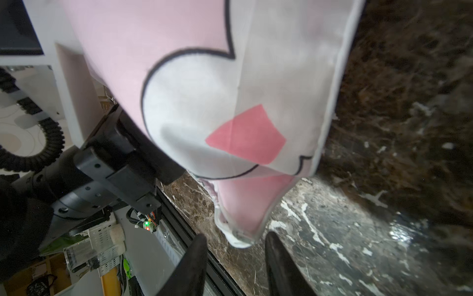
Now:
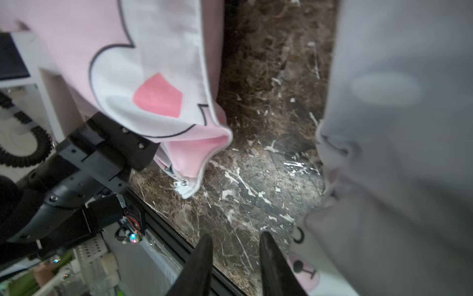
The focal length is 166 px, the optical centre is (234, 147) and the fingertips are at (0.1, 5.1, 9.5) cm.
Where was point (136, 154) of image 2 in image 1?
[167, 166]
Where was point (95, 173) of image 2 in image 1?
[120, 190]
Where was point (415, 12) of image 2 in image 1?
out of view
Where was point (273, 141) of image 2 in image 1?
[381, 192]
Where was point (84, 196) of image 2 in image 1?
[100, 207]
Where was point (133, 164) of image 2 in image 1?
[161, 178]
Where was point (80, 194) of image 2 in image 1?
[95, 205]
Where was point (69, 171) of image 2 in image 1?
[86, 180]
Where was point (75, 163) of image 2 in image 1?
[97, 176]
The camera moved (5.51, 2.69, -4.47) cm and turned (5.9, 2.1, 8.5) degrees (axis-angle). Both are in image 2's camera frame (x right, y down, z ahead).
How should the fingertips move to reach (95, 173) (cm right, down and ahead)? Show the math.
Match in image 1: (120, 190)
Lens distortion: small
Without the rotation = (120, 190) rotated by (-5.9, -2.1, -8.5) degrees = (116, 228)
Shift in y = 228 - 173 = 55 px
Pixels from centre = 228 - 147 = 81 px
Depth = (focal length × move down - pixels from centre × move ahead) / shift = (166 × 2.69 - 81 × (-4.47)) / 55 = (446.54 - (-362.07)) / 55 = 808.61 / 55 = 14.7 cm
Right of the camera ≈ -12.4 cm
Down from the camera ≈ 2.1 cm
Offset = (right, down, depth) - fingertips = (-12.4, 2.1, 14.7) - (0.1, 5.1, 9.5) = (-12.5, -3.0, 5.2) cm
Between the fingers? no
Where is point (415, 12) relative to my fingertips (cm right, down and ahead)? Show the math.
Match in image 1: out of view, so can't triangulate
Estimated depth ≈ 8.1 cm
Right of the camera ≈ 8.9 cm
Down from the camera ≈ -6.1 cm
Offset = (right, down, depth) - fingertips = (8.9, -6.1, 8.1) - (0.1, 5.1, 9.5) = (8.8, -11.2, -1.4) cm
Between the fingers? no
